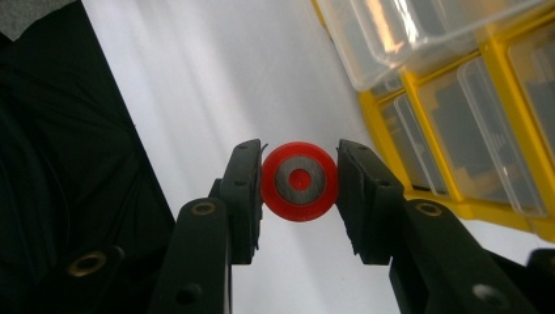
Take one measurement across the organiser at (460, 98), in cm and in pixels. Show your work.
Real size ≈ 11.5 cm
Edges: (448, 72), (502, 202)
Apparent size = √((502 − 448)² + (202 − 72)²) = 141 px
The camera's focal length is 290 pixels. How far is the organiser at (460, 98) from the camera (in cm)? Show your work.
Depth = focal length × real size ÷ apparent size = 290 × 11.5 ÷ 141 = 23.7 cm
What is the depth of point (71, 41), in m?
0.410
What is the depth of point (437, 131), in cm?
26.7
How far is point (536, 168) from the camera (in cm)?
18.6
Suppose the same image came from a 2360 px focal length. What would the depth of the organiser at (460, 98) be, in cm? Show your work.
Depth = focal length × real size ÷ apparent size = 2360 × 11.5 ÷ 141 = 192.5 cm
